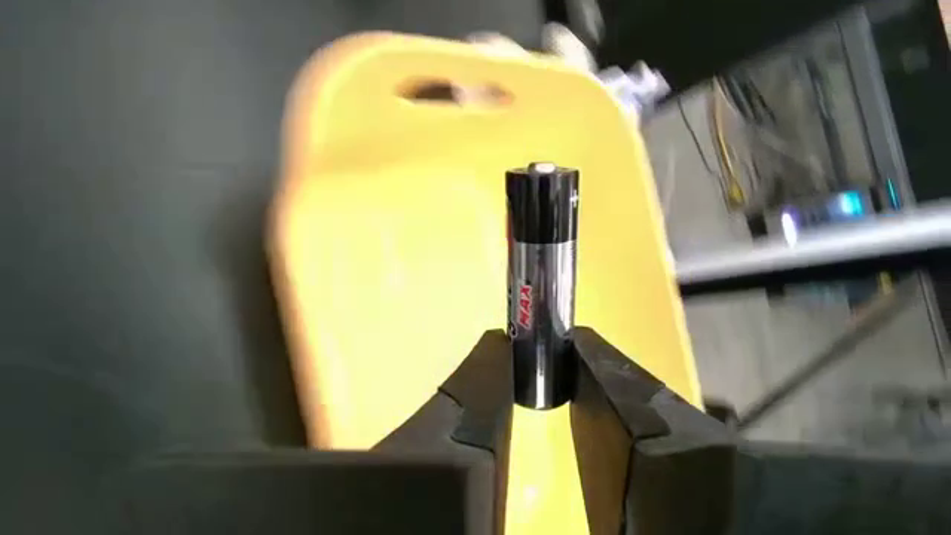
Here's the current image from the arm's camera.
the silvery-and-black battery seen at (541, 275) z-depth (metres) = 0.09
